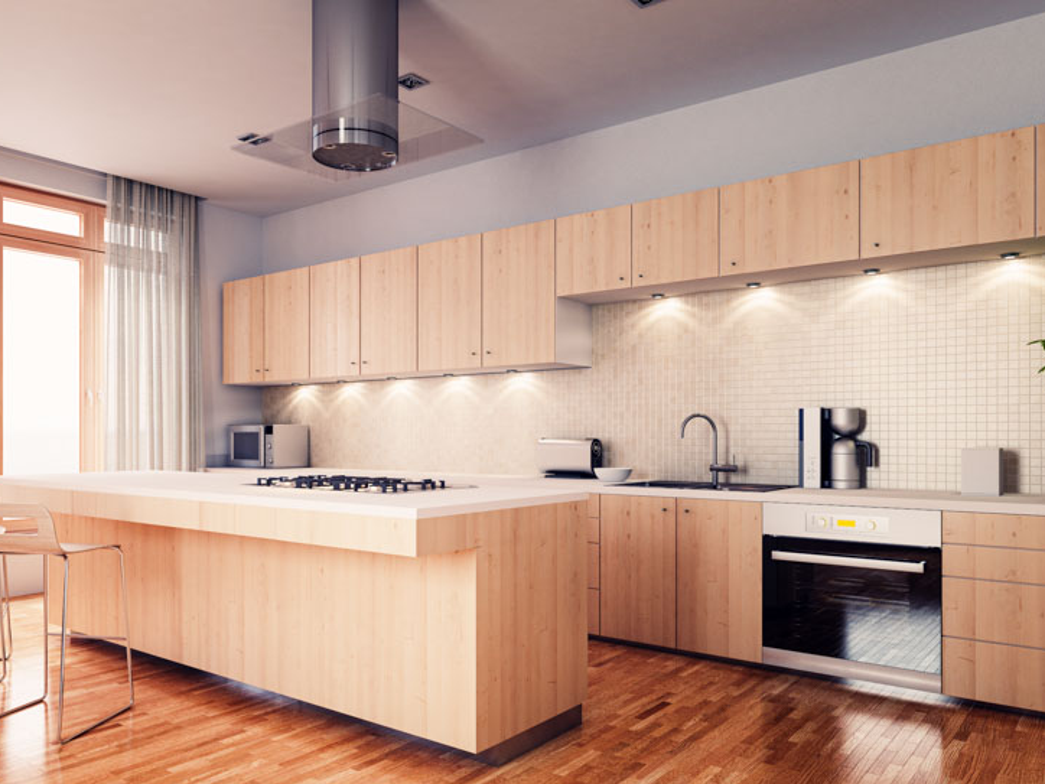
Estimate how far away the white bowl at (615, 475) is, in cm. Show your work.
Edges: (594, 471), (632, 471)
Physical size ≈ 20.3 cm
Size in pixels = 632 - 594 = 38 px
Focal length ≈ 780 px
Depth = focal length * physical size / size in pixels = 780 * 20.3 / 38 = 416.7 cm
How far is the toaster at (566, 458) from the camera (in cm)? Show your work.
Edges: (537, 457), (605, 458)
Physical size ≈ 38.5 cm
Size in pixels = sqrt((605 - 537)^2 + (458 - 457)^2) = 68 px
Depth = focal length * physical size / size in pixels = 780 * 38.5 / 68 = 441.6 cm
